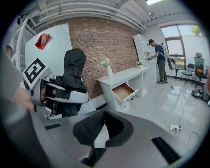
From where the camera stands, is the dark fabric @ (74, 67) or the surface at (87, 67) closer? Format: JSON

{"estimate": "dark fabric @ (74, 67)"}

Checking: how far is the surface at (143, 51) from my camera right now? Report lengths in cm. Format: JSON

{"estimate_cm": 131.9}

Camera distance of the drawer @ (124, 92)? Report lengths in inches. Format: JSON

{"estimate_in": 30.5}

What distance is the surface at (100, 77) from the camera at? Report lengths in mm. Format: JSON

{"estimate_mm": 1118}

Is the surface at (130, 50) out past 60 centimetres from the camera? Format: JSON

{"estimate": true}

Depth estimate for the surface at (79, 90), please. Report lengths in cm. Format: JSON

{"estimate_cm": 10.9}

